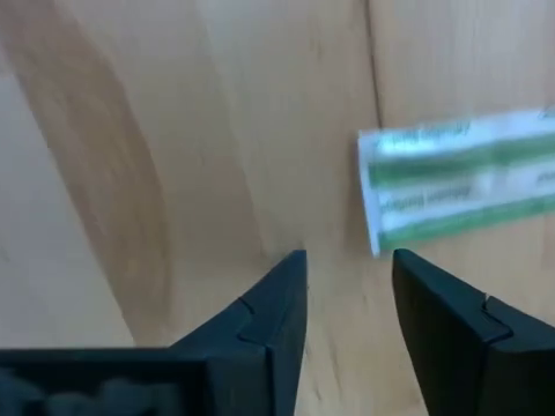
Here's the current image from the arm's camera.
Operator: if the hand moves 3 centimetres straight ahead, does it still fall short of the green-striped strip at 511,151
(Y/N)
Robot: N
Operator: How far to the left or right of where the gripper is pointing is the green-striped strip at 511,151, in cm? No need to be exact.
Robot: Just about 5 centimetres right.
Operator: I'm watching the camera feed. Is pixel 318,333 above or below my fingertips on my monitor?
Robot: In the image, pixel 318,333 is below the fingertips.
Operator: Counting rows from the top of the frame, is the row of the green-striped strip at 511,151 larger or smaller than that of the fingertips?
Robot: The row number is smaller for the green-striped strip at 511,151.
